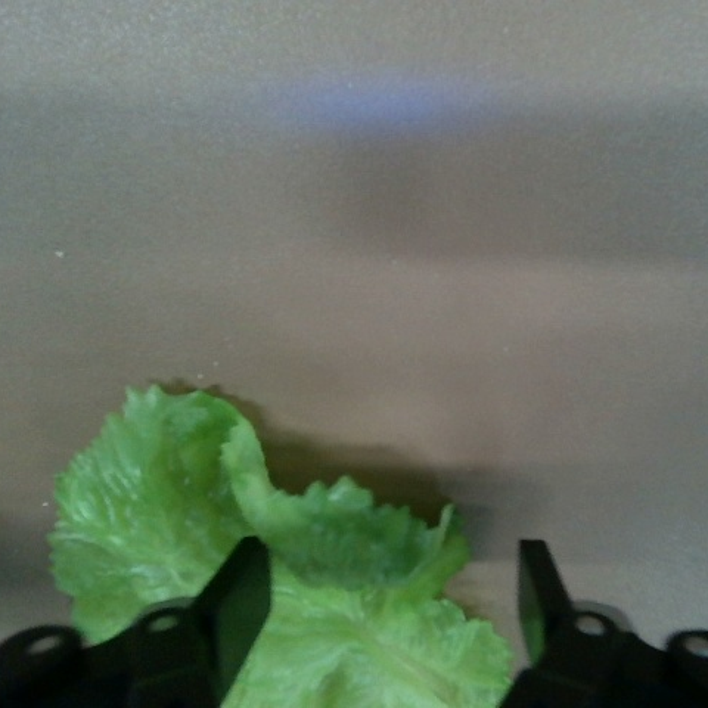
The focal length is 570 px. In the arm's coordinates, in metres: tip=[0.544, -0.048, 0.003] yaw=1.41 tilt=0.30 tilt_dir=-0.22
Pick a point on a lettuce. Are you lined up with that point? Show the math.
Lettuce: pixel (164, 493)
Where the gripper would land: (398, 564)
Offset right in the picture ~ -0.057 m
Offset up in the picture ~ 0.032 m
Picture right, in the arm's axes = (cos(yaw), sin(yaw)) = (cos(1.41), sin(1.41)) = (0.160, 0.987)
Picture up, in the arm's axes = (-sin(yaw), cos(yaw)) = (-0.987, 0.160)
Move = offset right * picture right + offset up * picture up = -0.057 * (0.160, 0.987) + 0.032 * (-0.987, 0.160) = (-0.041, -0.051) m
New position = tip + move = (0.544, -0.048) + (-0.041, -0.051) = (0.503, -0.099) m
Length of the move = sqrt((-0.041)**2 + (-0.051)**2) = 0.065 m
Lined up (within 0.02 m)? 0.065 >= 0.02, so no
